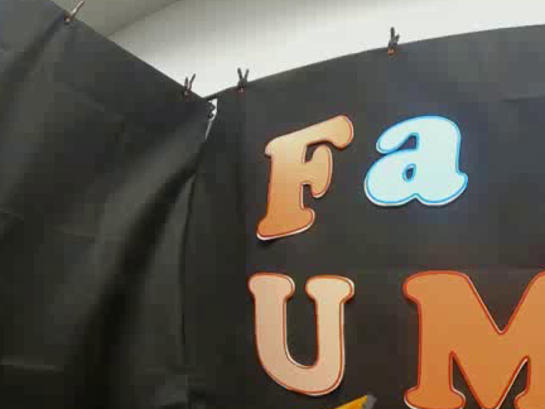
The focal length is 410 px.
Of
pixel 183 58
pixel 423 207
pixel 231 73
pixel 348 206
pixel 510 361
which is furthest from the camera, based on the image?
pixel 183 58

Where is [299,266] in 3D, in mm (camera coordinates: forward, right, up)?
(934, 58, -159)

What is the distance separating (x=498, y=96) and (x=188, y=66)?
1.440 m

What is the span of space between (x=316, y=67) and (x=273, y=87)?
159 millimetres

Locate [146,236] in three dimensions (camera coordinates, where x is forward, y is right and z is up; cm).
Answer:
(117.4, -37.9, -9.4)

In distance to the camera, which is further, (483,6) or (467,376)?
(483,6)

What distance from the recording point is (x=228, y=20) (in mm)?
1799

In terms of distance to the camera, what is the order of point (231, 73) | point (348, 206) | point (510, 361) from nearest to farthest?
point (510, 361), point (348, 206), point (231, 73)

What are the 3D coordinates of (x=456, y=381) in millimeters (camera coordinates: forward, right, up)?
(618, 295, -365)

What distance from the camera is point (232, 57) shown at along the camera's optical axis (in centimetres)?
160.8

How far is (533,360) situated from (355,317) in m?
0.363

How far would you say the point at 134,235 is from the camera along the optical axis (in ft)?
3.769

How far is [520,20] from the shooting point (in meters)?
1.014

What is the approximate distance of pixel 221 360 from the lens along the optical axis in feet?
3.357

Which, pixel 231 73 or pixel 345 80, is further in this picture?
pixel 231 73

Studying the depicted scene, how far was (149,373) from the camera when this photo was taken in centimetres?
103.7

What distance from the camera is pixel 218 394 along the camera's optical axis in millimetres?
1011

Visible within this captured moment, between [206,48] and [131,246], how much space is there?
110.7 centimetres

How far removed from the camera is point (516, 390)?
538 mm

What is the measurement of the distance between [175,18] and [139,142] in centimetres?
144.6

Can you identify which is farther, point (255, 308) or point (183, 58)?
point (183, 58)

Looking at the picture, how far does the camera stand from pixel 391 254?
2.581 feet

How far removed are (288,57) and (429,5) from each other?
1.736 feet
